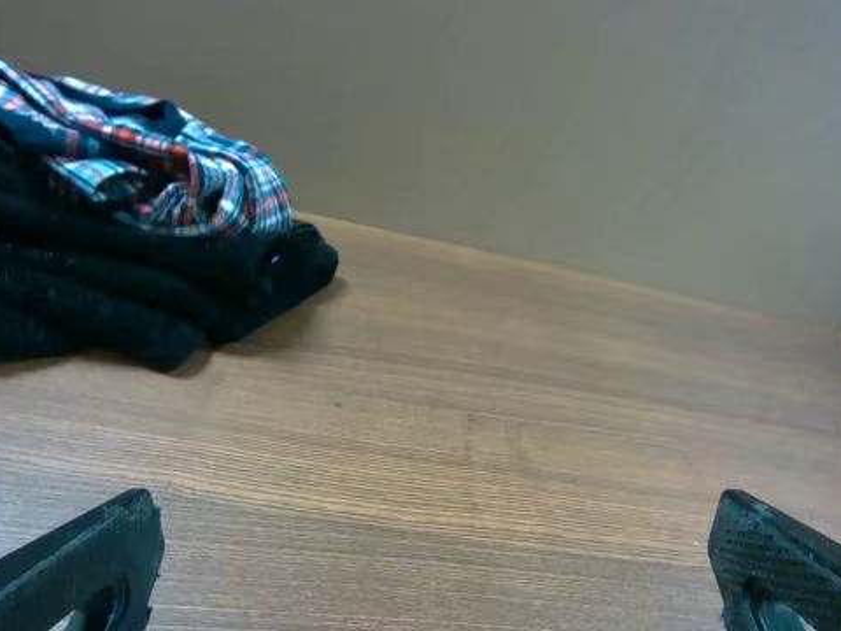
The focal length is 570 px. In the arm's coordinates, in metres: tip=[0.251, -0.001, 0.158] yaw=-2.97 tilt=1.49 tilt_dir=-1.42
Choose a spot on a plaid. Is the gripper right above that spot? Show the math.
Plaid: pixel (197, 181)
Going straight down, the gripper lands: below the image
Gap right in the image ≈ -0.137 m
Gap up in the image ≈ 0.279 m
Image right, in the arm's axes = (cos(yaw), sin(yaw)) = (cos(-2.97), sin(-2.97)) = (-0.985, -0.171)
Image up, in the arm's axes = (-sin(yaw), cos(yaw)) = (0.171, -0.985)
Move = gap right * image right + gap up * image up = -0.137 * (-0.985, -0.171) + 0.279 * (0.171, -0.985) = (0.183, -0.251) m
Goal = tip + move = (0.251, -0.001) + (0.183, -0.251) = (0.434, -0.252) m
Distance to move = sqrt(0.183^2 + (-0.251)^2) = 0.311 m
Lined up (within 0.02 m)? 0.311 >= 0.02, so no
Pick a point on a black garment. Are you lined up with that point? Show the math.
Black garment: pixel (16, 279)
Going straight down, the gripper lands: below the image
Gap right in the image ≈ -0.212 m
Gap up in the image ≈ 0.216 m
Image right, in the arm's axes = (cos(yaw), sin(yaw)) = (cos(-2.97), sin(-2.97)) = (-0.985, -0.171)
Image up, in the arm's axes = (-sin(yaw), cos(yaw)) = (0.171, -0.985)
Move = gap right * image right + gap up * image up = -0.212 * (-0.985, -0.171) + 0.216 * (0.171, -0.985) = (0.246, -0.177) m
Goal = tip + move = (0.251, -0.001) + (0.246, -0.177) = (0.497, -0.178) m
Distance to move = sqrt(0.246^2 + (-0.177)^2) = 0.303 m
Lined up (within 0.02 m)? 0.303 >= 0.02, so no
